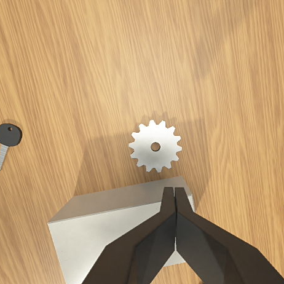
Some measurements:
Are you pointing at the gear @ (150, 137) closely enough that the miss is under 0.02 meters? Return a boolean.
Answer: False
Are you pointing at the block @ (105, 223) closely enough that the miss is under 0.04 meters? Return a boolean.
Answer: False
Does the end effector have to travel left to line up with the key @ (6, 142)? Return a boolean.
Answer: True
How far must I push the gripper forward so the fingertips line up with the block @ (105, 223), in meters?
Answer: 0.025 meters.
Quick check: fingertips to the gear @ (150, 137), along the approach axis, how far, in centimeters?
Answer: 7.7 centimeters.
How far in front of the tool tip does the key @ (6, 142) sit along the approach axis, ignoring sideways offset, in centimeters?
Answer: 6.9 centimeters.
